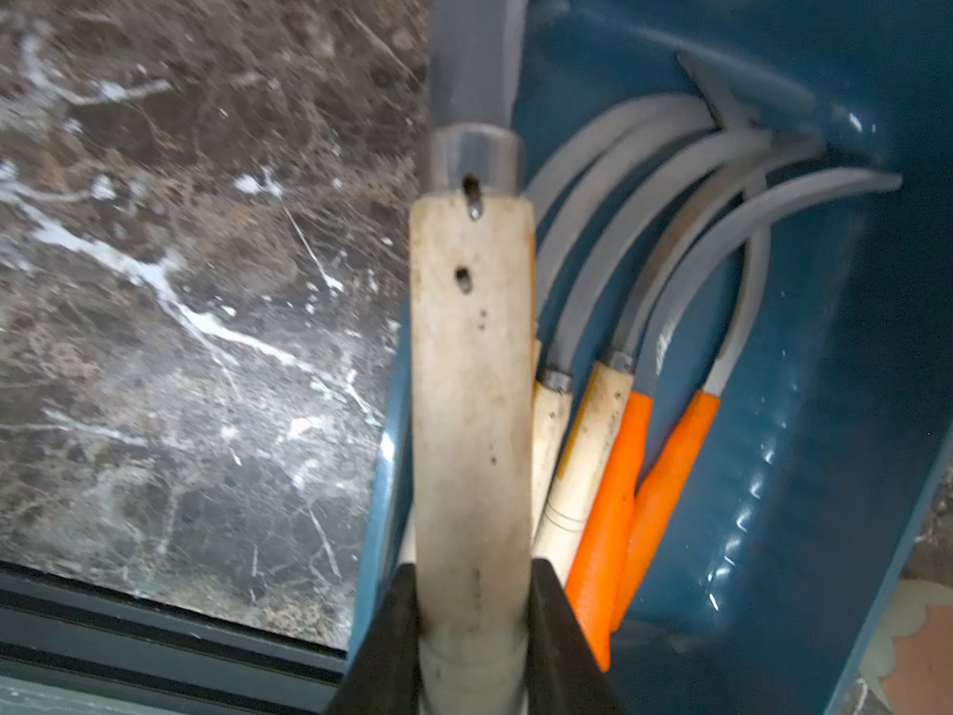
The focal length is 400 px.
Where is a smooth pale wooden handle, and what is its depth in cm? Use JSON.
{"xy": [470, 259], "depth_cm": 6.0}
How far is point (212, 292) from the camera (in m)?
0.198
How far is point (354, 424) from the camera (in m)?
0.220
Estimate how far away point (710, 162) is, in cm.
20.2
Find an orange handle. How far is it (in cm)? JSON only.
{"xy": [665, 482], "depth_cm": 22.9}
